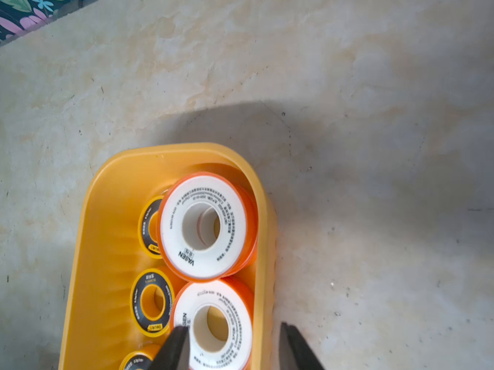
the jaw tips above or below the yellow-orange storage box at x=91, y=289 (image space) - below
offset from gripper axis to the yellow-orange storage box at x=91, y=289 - left 11.3 cm; down 6.9 cm
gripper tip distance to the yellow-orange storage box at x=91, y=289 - 16.2 cm
